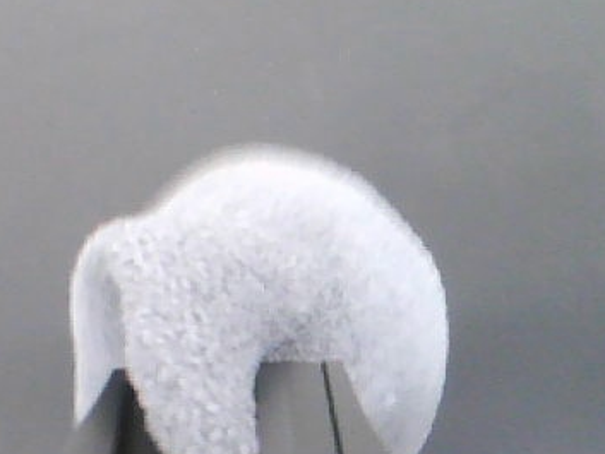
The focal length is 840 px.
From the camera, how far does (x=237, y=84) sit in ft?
1.466

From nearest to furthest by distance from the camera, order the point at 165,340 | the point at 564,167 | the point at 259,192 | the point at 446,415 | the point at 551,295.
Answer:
the point at 165,340 < the point at 259,192 < the point at 446,415 < the point at 551,295 < the point at 564,167

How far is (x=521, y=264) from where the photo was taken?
40.9cm

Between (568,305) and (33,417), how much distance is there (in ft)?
0.801

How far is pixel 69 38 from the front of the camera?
0.453 metres

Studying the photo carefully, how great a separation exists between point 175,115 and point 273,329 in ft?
1.061

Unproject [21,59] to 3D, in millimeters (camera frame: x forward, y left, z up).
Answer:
(445, 151, 91)

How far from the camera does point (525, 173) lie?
0.433 m

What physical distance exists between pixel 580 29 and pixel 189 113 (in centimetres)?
21.9

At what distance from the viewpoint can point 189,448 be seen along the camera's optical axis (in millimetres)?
95

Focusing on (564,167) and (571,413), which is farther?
(564,167)

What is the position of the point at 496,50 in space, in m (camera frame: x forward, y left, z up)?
(0.469, -0.104, 0.095)

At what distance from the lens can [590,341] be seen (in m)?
0.394

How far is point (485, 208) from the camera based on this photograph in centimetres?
42.2

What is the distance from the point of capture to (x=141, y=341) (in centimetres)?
10.7

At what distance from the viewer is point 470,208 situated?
422 millimetres

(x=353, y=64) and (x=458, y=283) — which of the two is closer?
(x=458, y=283)

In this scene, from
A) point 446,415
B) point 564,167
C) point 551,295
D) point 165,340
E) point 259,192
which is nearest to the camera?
point 165,340

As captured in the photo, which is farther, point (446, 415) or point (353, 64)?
point (353, 64)

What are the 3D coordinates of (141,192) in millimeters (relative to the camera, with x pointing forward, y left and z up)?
(410, 79, 17)

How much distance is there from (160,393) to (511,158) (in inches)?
14.22

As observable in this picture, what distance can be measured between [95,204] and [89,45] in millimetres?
101

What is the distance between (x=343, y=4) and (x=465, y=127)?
0.101 meters
